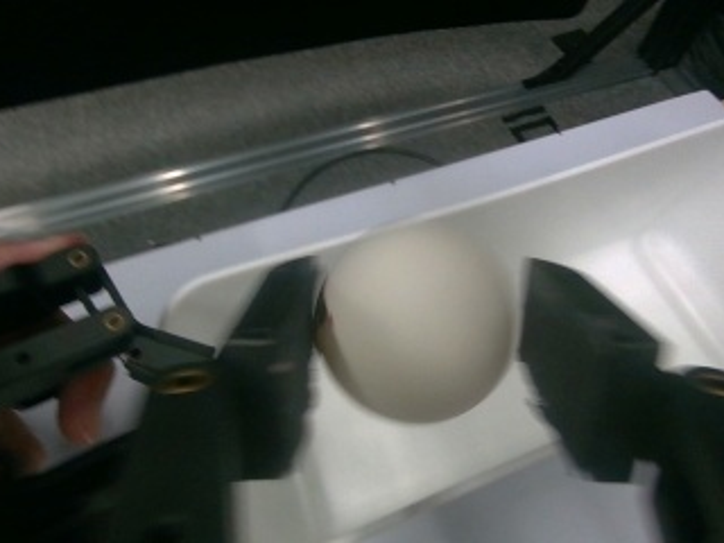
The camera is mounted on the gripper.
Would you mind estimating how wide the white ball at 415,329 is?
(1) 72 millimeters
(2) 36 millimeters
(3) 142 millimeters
(2) 36 millimeters
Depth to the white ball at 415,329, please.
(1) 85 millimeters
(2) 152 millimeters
(1) 85 millimeters
